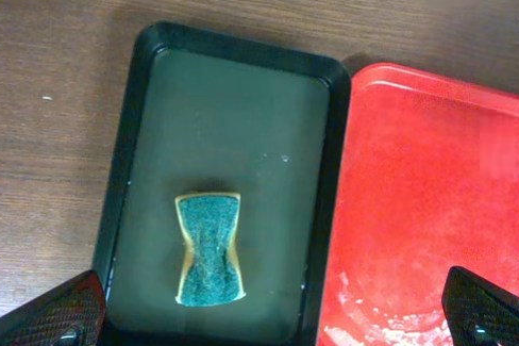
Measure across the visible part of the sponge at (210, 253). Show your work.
True size: about 9.3 cm
Edge pixels: (210, 193), (210, 306)
Apparent size = 306 - 193 = 113 px
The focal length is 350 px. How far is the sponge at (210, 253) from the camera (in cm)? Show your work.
Distance = focal length * true size / apparent size = 350 * 9.3 / 113 = 28.8 cm
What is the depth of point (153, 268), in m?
0.304
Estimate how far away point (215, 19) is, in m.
0.333
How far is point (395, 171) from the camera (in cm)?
35.1
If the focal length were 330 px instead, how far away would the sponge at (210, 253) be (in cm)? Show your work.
Distance = focal length * true size / apparent size = 330 * 9.3 / 113 = 27.2 cm
